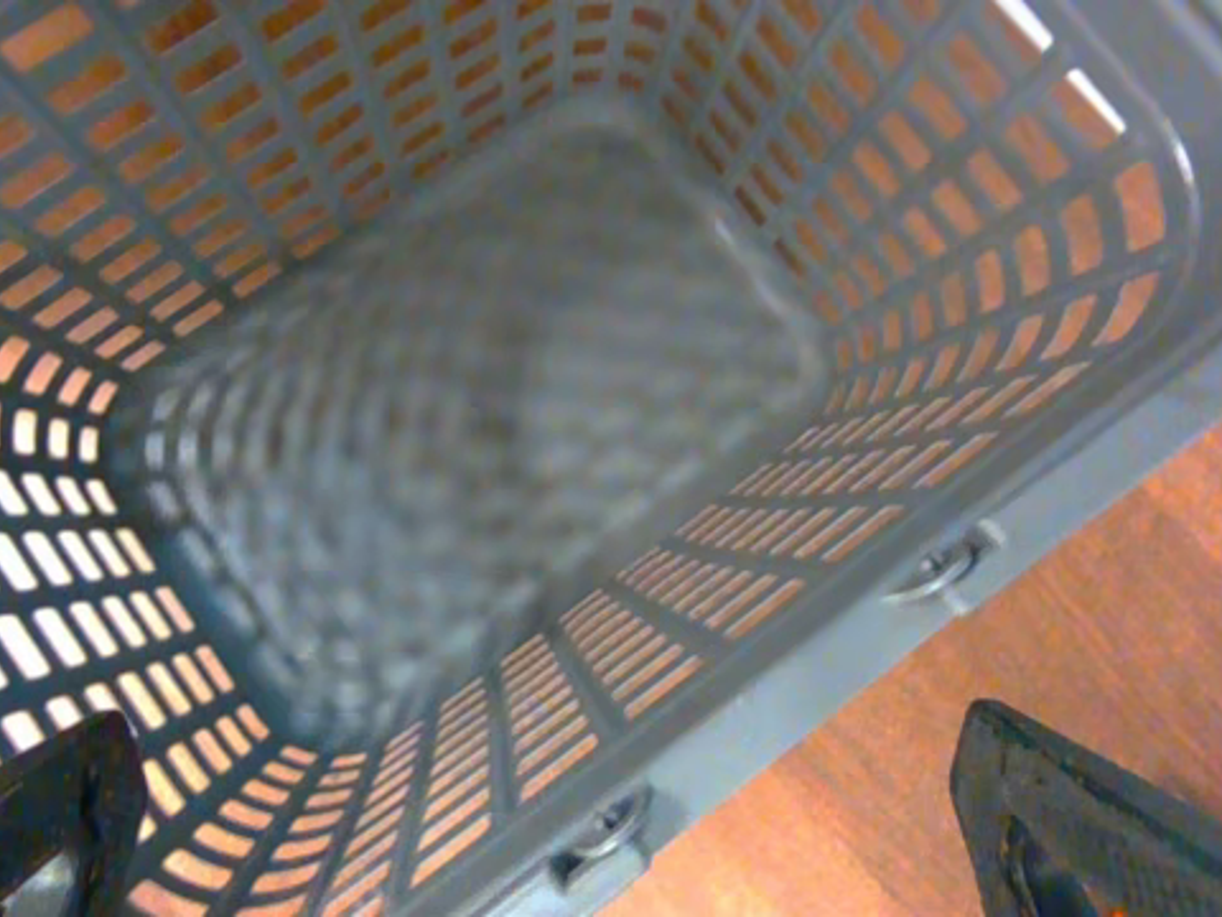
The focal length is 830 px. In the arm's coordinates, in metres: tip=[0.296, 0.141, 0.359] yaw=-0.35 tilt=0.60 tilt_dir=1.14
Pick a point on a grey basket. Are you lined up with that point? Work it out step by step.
Grey basket: at (426, 390)
Where the gripper would land if it went straight down: (519, 618)
Offset right in the image ≈ -0.053 m
Offset up in the image ≈ 0.121 m
Image right, in the arm's axes = (cos(yaw), sin(yaw)) = (cos(-0.35), sin(-0.35)) = (0.939, -0.343)
Image up, in the arm's axes = (-sin(yaw), cos(yaw)) = (0.343, 0.939)
Move = offset right * image right + offset up * image up = -0.053 * (0.939, -0.343) + 0.121 * (0.343, 0.939) = (-0.008, 0.132) m
New position = tip + move = (0.296, 0.141) + (-0.008, 0.132) = (0.288, 0.273) m
Distance to move = sqrt((-0.008)^2 + 0.132^2) = 0.132 m
Lined up (within 0.02 m)? 0.132 >= 0.02, so no
